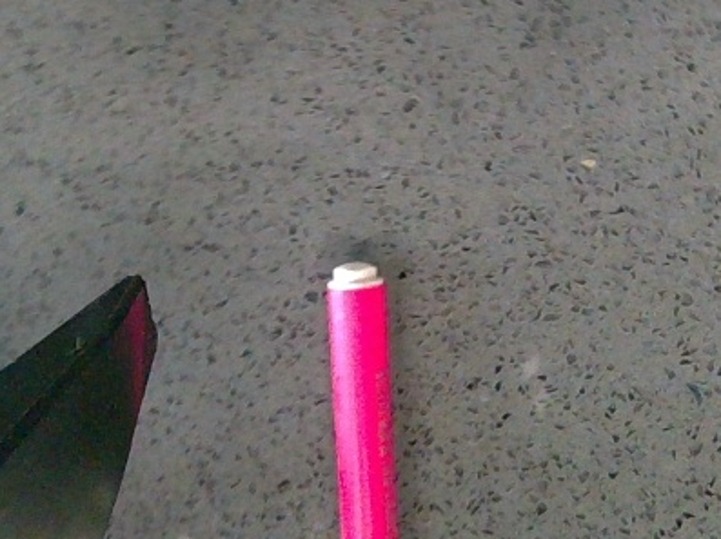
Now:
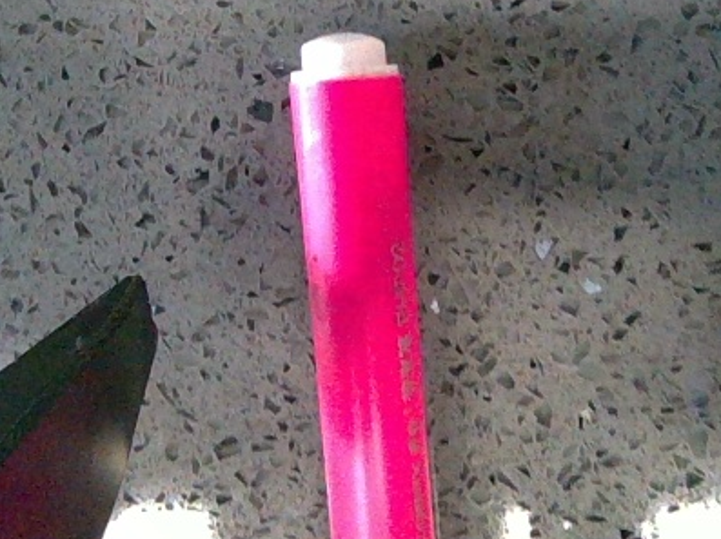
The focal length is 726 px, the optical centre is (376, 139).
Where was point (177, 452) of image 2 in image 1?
[254, 488]
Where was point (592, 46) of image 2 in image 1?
[480, 272]
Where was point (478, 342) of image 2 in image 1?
[422, 427]
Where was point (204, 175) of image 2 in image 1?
[279, 331]
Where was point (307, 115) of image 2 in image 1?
[336, 306]
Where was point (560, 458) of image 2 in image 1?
[466, 495]
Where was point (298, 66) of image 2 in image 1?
[331, 275]
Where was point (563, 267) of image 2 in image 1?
[467, 387]
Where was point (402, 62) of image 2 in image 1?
[384, 276]
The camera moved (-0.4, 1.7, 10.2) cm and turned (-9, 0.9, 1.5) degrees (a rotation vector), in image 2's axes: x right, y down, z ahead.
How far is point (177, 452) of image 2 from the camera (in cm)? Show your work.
Match in image 1: (254, 488)
Lens distortion: small
Corrected for the turn = (254, 488) rotated by (9, -0.9, -1.5) degrees = (257, 360)
Disparity in y = 360 − 452 = -92 px
Pixels from centre = 360 − 139 = 221 px
Depth = (focal length × move down − pixels from centre × move ahead) / disparity = (726 × 1.7 − 221 × 10.2) / (-92) = (1234.2 − 2254.2) / (-92) = -1020 / (-92) = 11.1 cm
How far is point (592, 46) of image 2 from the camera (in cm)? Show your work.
Match in image 1: (480, 272)
Lens distortion: small
Corrected for the turn = (480, 272) rotated by (9, -0.9, -1.5) degrees = (469, 154)
Disparity in x = 469 − 592 = -123 px
Pixels from centre = 469 − 376 = 93 px
Depth = (focal length × move right − pixels from centre × move ahead) / disparity = (726 × (-0.4) − 93 × 10.2) / (-123) = (-290.4 − 948.6) / (-123) = -1239 / (-123) = 10.1 cm
